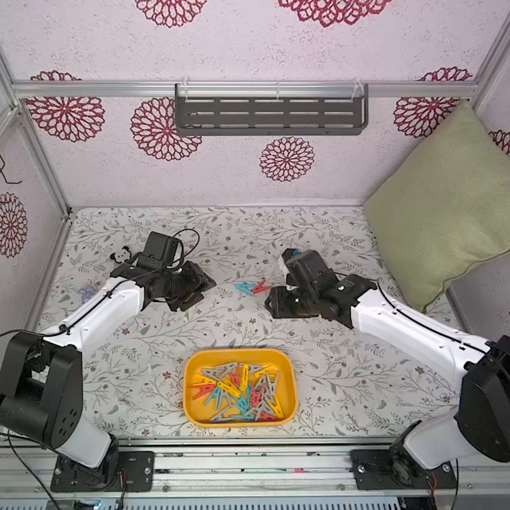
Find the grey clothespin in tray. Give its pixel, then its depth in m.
(222, 418), 0.812 m
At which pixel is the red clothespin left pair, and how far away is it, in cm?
(204, 389), 84.7 cm
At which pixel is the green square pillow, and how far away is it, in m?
(456, 206), 0.870 m
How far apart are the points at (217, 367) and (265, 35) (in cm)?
79.2
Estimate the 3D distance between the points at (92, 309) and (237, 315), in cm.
51.1
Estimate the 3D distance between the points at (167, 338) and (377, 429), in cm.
52.5
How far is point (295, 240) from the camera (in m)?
1.155
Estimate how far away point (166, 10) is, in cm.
82.5
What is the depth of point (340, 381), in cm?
87.7
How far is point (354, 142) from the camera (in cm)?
111.1
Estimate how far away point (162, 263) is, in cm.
69.5
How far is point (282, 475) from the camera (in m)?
0.760
